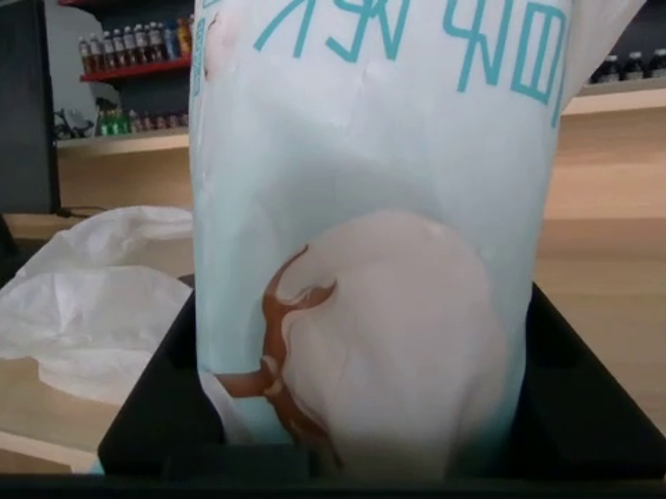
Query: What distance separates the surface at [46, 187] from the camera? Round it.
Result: 25 in
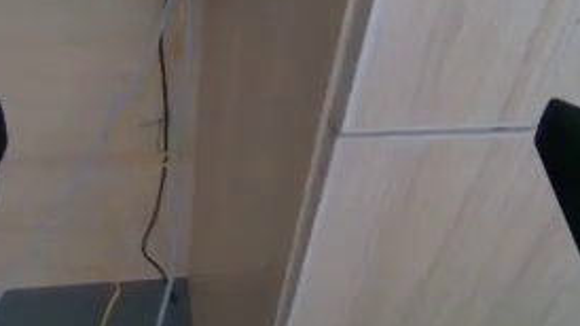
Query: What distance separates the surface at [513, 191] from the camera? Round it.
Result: 19 in
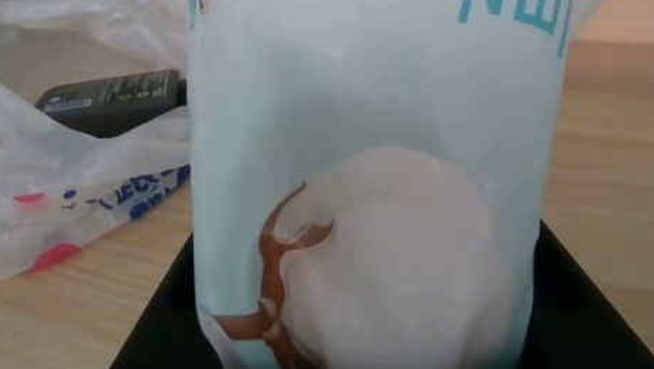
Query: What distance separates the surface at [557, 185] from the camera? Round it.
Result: 10 in
